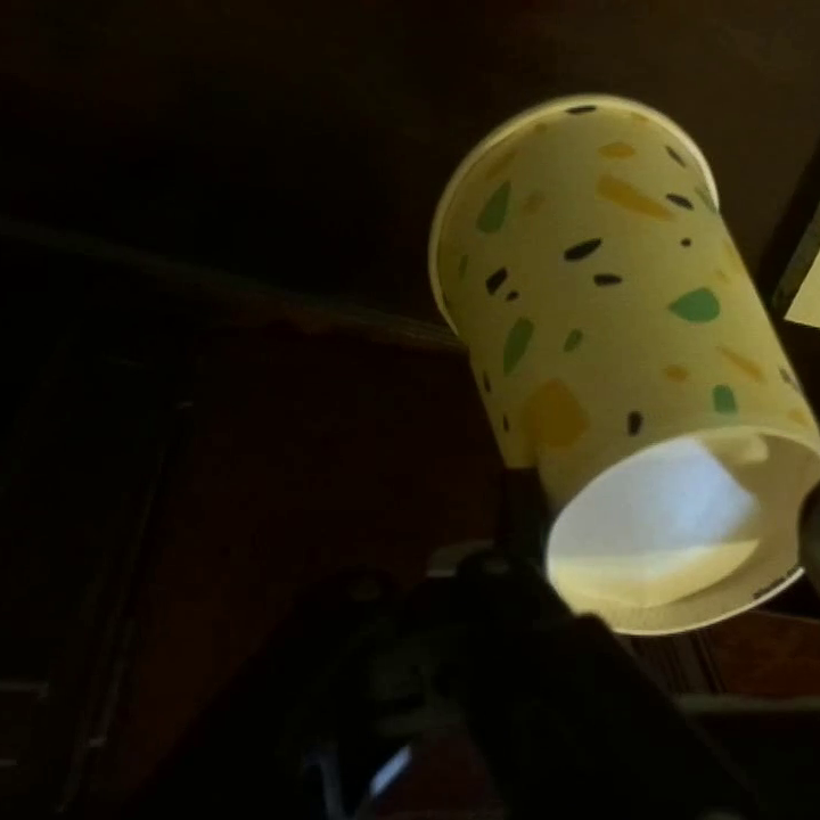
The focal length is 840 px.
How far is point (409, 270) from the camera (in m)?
0.37
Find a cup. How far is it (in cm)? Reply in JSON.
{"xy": [599, 305], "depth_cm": 16.5}
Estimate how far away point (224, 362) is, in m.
0.35
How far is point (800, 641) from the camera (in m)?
0.35
